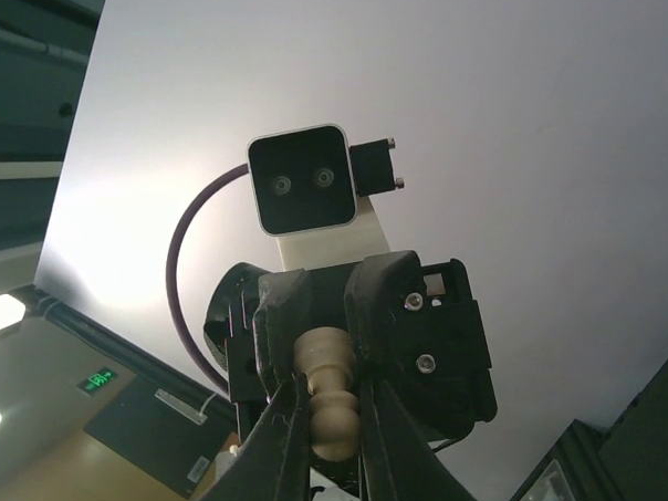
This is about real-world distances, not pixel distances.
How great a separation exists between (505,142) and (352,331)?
1.869 feet

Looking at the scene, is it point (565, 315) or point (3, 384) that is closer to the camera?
point (565, 315)

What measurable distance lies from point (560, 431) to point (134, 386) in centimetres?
76.5

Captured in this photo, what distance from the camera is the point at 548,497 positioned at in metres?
0.609

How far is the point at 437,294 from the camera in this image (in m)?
0.182

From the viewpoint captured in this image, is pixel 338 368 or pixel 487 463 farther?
pixel 487 463

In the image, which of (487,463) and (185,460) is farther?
(185,460)

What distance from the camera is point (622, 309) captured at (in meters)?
0.603

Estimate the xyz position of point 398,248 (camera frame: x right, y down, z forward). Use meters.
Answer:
(0.096, -0.003, 0.650)

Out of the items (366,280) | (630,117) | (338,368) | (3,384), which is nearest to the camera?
(338,368)

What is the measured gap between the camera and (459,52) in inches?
22.78

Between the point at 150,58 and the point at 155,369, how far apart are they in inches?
20.83

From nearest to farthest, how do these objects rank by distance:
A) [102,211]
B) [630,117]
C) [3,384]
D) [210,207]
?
[630,117] < [210,207] < [102,211] < [3,384]

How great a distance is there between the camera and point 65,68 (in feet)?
6.243

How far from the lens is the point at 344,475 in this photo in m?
0.292

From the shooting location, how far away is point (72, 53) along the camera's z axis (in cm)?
190.3

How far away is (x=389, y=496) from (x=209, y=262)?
2.272 feet

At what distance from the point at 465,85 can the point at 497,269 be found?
0.849 feet

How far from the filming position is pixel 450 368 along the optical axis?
169mm

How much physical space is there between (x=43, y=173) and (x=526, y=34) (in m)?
2.184

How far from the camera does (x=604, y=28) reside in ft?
1.777

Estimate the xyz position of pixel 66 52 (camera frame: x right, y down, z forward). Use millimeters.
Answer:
(-1184, -878, 1866)

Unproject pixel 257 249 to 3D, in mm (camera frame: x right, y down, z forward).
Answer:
(-123, -2, 688)
